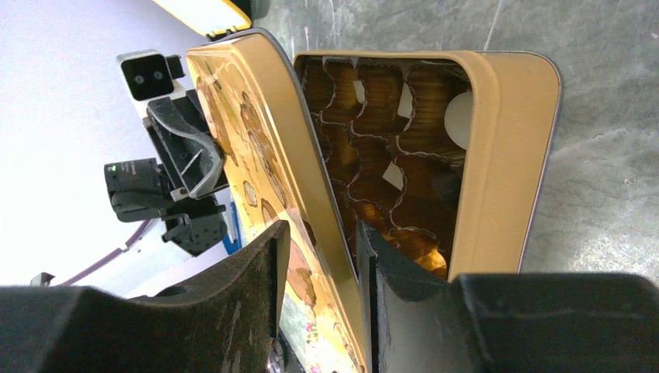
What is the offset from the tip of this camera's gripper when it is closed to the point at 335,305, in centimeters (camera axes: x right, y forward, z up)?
(0.6, 0.1, -3.5)

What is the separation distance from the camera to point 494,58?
5.47 inches

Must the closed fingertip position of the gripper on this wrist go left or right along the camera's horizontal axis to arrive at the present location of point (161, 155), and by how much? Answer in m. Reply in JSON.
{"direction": "left", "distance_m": 0.162}

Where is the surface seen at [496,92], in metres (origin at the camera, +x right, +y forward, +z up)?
(0.063, 0.131, 0.036)

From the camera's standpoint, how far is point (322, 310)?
0.17 meters

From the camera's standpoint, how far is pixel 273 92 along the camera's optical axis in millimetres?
125

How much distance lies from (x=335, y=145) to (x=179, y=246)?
0.30 metres

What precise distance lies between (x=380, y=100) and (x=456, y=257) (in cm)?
10.8

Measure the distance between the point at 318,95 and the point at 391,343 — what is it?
229 mm

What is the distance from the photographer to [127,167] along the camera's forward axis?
0.37 metres

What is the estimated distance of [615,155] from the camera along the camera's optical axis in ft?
0.46

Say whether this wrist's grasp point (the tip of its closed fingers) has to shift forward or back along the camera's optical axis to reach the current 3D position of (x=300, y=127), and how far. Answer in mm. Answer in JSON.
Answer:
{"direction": "back", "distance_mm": 20}

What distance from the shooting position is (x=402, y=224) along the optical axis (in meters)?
0.19

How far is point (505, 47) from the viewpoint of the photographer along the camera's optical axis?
0.567ft

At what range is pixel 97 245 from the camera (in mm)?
787

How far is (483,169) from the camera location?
0.14 m

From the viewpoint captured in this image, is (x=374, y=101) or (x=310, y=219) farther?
(x=374, y=101)

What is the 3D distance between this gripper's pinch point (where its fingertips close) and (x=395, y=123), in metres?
0.09

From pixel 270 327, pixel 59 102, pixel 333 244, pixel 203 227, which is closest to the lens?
pixel 270 327

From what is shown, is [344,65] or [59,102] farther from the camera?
[59,102]

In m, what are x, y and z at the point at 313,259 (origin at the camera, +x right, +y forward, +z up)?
(-0.010, 0.146, -0.032)

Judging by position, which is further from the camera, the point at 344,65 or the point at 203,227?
the point at 203,227

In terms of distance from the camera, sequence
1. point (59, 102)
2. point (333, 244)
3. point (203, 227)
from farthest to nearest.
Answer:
point (59, 102) > point (203, 227) > point (333, 244)

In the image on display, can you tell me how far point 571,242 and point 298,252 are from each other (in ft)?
0.43

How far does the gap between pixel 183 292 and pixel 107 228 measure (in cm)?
87.5

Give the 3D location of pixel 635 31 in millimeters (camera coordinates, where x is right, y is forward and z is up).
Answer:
(115, 128, 59)
